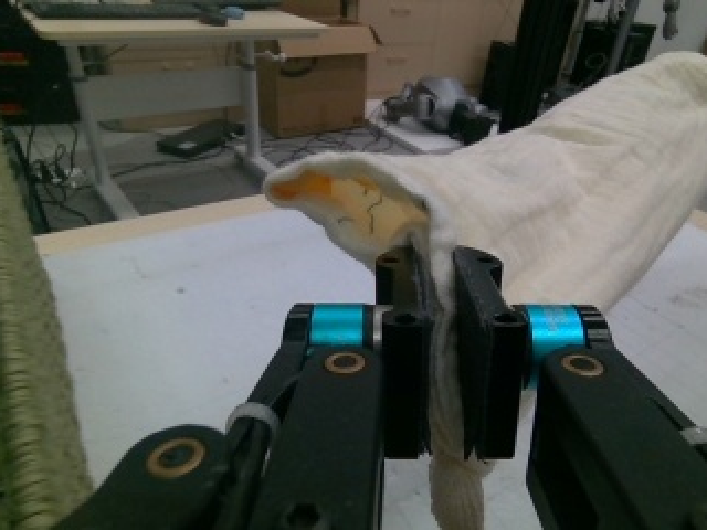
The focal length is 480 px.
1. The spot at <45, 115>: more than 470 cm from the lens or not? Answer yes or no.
No
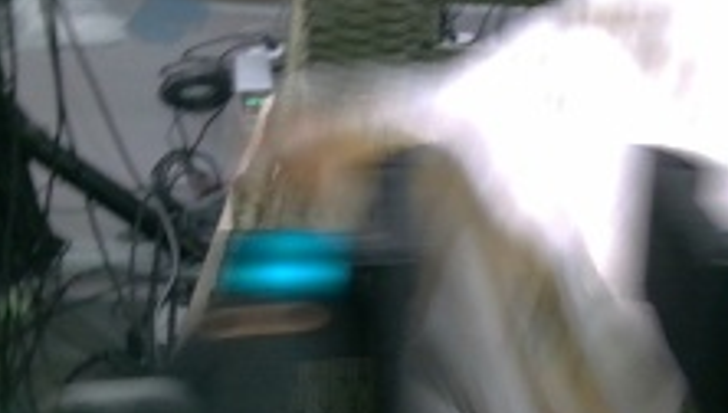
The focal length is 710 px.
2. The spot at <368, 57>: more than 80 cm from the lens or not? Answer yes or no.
No
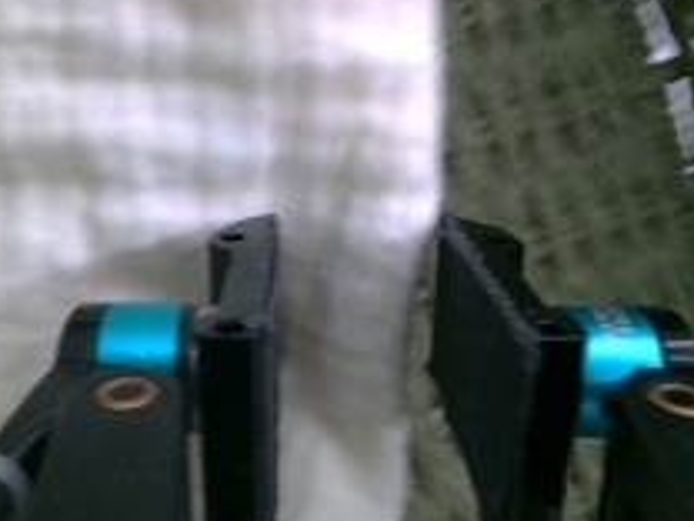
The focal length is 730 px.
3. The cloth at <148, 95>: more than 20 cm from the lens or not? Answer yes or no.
No
